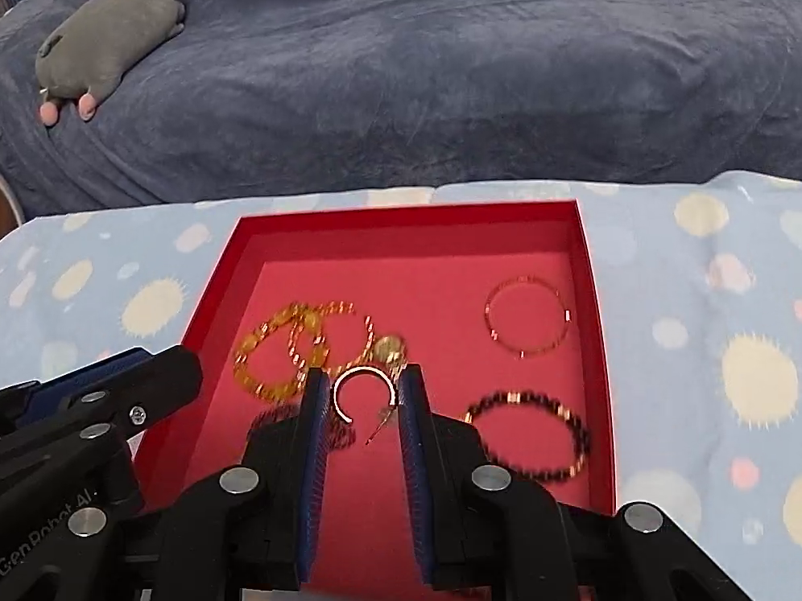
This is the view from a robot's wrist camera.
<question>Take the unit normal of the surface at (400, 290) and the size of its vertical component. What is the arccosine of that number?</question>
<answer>approximately 3°</answer>
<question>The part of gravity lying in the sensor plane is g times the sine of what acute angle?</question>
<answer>approximately 41°</answer>
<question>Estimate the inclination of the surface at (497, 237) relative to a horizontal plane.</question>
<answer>approximately 86°</answer>
